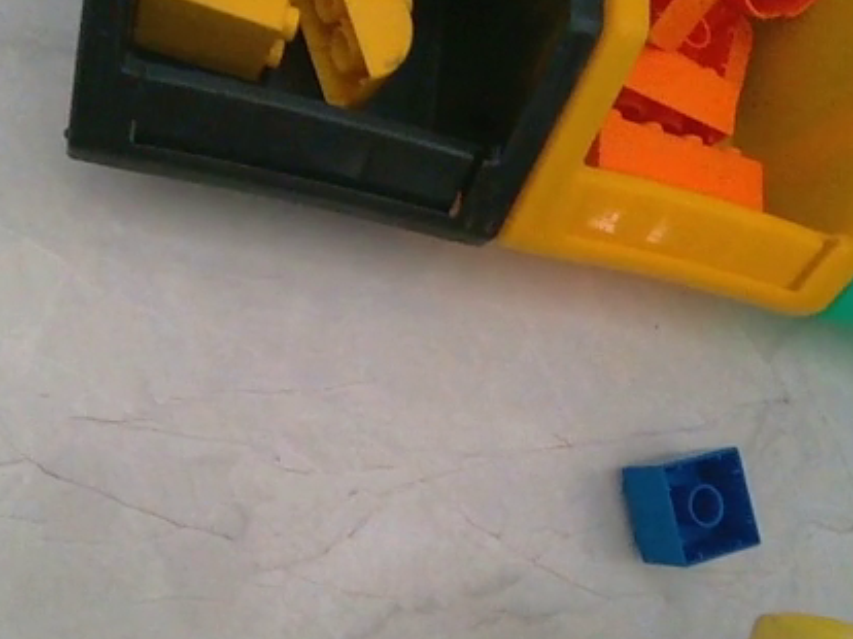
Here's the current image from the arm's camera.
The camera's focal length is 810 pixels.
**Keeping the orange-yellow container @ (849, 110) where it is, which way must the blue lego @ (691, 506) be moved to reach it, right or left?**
right

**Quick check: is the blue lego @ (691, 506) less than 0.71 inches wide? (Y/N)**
N

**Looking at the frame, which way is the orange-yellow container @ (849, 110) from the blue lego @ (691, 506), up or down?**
up

